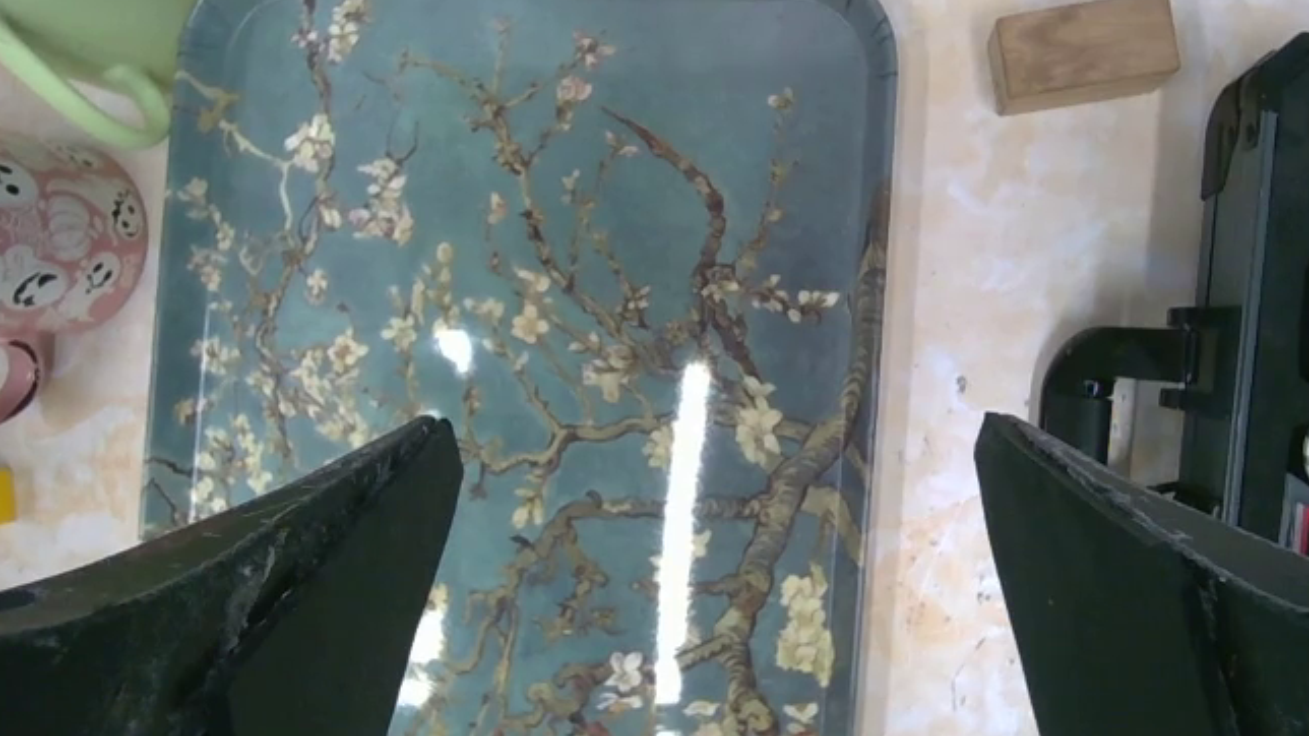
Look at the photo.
left or right: which way should the small wooden block at column 1082, row 51 move to be centred horizontally in the shot?
Answer: left
Is the width of the small wooden block at column 1082, row 51 greater than 2 centimeters? Write 1 for yes and 0 for no.
Answer: 1
